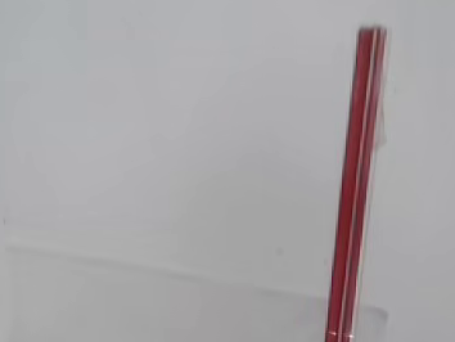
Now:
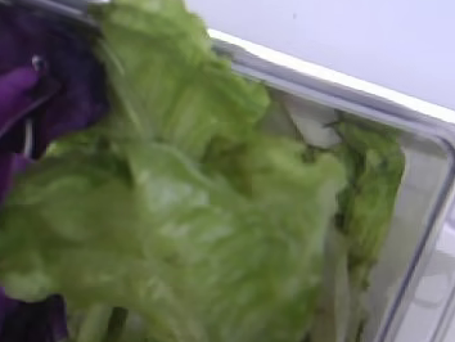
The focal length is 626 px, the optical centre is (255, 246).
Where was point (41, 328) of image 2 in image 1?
out of view
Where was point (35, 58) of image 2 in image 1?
out of view
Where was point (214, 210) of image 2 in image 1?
out of view
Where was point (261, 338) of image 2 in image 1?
out of view
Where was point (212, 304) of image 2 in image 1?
out of view
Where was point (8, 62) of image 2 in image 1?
out of view
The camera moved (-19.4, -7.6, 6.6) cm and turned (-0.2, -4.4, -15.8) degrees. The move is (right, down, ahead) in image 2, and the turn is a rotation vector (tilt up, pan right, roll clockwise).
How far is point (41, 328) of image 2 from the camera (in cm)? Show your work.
In image 1: out of view, so can't triangulate
Estimated depth ≈ 19.2 cm
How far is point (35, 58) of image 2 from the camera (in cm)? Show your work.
In image 1: out of view, so can't triangulate
Estimated depth ≈ 16.9 cm
